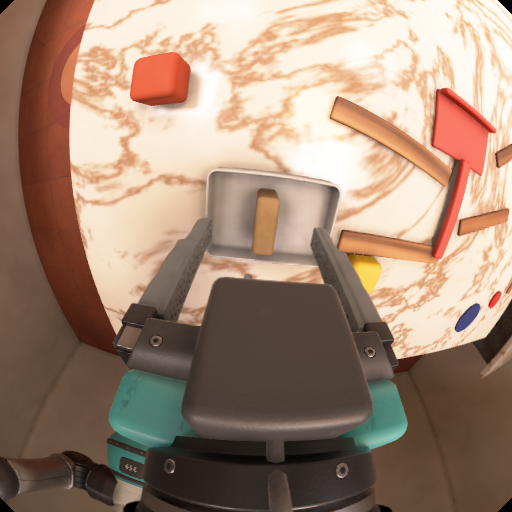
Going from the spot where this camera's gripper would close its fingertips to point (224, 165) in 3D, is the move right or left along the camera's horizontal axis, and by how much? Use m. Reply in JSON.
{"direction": "left", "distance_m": 0.040}

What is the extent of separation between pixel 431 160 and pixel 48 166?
6.666 ft

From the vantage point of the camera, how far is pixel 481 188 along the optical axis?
20.0cm

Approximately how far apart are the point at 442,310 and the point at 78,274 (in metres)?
2.252

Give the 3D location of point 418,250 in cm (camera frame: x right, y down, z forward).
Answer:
(24.3, -0.8, 25.3)

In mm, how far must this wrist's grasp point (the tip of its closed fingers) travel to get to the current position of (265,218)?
30

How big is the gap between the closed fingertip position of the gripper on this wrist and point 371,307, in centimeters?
10.3

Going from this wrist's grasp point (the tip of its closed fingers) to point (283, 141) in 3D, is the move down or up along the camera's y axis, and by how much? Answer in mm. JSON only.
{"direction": "up", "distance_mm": 104}

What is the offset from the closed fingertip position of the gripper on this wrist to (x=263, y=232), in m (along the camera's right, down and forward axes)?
(0.002, -0.003, 0.032)

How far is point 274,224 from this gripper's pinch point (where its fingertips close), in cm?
3.2

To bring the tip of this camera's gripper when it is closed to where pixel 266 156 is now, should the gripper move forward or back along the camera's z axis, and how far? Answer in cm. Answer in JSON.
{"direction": "forward", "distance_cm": 4.6}

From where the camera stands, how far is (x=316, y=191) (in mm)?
228

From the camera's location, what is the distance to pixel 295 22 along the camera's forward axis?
0.129 m

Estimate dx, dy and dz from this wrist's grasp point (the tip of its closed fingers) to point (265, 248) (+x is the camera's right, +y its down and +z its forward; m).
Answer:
(0.004, 0.012, 0.040)

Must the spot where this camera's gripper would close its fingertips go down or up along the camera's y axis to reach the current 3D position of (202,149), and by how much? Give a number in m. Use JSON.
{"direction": "up", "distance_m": 0.099}

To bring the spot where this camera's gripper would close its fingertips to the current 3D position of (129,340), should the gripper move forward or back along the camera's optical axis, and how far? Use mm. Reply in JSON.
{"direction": "back", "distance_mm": 105}

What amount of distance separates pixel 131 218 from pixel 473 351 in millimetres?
2706

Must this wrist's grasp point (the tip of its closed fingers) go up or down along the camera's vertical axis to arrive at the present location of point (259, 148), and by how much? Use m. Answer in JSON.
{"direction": "up", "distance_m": 0.097}

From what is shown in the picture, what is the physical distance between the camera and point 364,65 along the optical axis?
150mm

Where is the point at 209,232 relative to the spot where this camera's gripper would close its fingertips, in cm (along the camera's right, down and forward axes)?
(-4.0, 0.1, -0.9)
